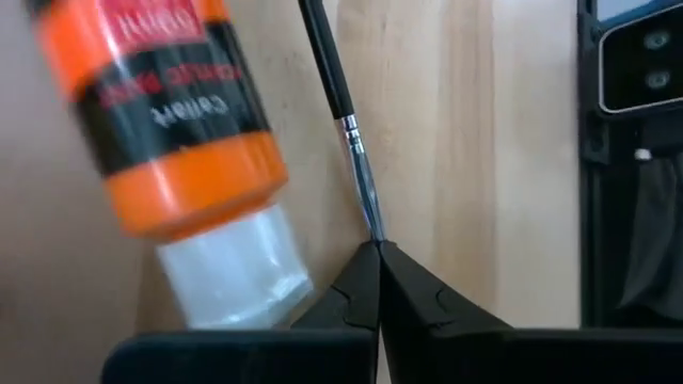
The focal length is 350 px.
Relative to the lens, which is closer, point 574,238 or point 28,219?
point 28,219

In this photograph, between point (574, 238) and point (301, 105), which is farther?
point (574, 238)

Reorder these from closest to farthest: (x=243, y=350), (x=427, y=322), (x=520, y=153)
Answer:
(x=243, y=350) → (x=427, y=322) → (x=520, y=153)

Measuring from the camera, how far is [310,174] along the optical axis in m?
0.098

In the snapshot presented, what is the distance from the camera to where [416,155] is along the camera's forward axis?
11.7 cm

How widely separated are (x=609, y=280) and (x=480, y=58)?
0.417 feet

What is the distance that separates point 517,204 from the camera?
141mm

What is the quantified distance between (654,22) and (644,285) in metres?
0.126

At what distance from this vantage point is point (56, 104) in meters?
0.071

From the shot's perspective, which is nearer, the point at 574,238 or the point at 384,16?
the point at 384,16

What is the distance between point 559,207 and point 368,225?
0.343ft

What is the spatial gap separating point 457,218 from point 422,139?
0.031 m

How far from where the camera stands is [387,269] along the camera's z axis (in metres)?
0.086

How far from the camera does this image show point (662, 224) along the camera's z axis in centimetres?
17.0

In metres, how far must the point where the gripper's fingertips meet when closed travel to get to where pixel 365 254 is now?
0.015

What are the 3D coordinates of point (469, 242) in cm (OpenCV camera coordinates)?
(4.6, 1.7, 12.7)

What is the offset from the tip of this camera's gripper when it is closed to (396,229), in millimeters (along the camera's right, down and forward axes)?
(7, -8, 2)

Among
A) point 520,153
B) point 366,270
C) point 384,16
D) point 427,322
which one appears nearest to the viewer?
point 427,322

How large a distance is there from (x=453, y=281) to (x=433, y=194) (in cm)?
3.2

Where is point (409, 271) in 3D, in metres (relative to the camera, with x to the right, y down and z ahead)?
(0.016, 0.018, 0.083)

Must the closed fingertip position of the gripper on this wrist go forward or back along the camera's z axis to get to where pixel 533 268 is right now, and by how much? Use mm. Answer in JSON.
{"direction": "forward", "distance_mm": 35}

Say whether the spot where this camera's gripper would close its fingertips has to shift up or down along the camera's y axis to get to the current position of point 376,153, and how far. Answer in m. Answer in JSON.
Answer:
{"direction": "up", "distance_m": 0.032}

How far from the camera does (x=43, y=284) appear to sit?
69 mm

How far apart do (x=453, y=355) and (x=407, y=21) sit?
0.355 feet

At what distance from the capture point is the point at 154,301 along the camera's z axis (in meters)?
0.078

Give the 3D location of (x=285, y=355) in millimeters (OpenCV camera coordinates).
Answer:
(-6, 17, 35)

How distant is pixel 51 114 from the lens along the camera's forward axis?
0.071 metres
